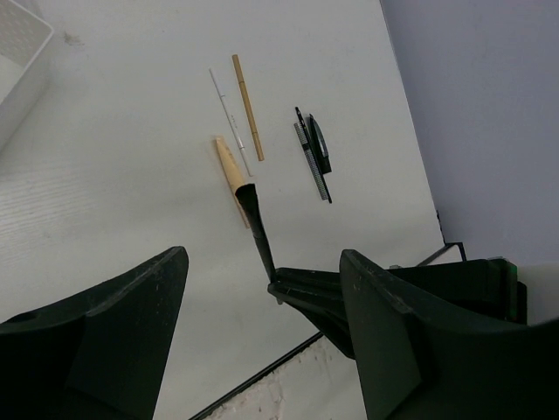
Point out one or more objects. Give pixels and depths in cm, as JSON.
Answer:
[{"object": "tan pencil", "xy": [229, 168], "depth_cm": 43.9}, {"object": "thin white stick", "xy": [225, 109], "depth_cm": 45.8}, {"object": "table", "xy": [131, 131], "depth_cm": 38.4}, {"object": "thin tan stick", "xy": [247, 107], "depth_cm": 47.8}]

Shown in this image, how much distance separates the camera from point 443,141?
75.0cm

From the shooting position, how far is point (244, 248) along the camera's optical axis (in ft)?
1.485

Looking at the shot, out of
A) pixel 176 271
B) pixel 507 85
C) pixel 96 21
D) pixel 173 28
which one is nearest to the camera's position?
pixel 176 271

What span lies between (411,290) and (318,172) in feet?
1.503

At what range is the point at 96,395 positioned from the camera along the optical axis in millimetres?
77

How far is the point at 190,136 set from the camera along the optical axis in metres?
0.426

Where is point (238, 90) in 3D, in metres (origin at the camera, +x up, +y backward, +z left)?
(0.174, -0.475, 0.053)

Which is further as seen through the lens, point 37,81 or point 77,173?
point 77,173

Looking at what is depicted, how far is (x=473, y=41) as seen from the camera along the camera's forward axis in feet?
2.155

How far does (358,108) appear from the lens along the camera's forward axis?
62.5 centimetres

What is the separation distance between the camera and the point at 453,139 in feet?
2.401

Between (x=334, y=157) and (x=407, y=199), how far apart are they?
210mm

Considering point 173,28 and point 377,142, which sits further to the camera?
point 377,142

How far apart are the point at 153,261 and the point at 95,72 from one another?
0.336m

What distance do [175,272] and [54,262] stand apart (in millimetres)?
259

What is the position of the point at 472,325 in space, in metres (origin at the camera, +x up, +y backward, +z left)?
(-0.021, -0.065, -0.038)

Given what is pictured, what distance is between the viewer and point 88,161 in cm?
35.5
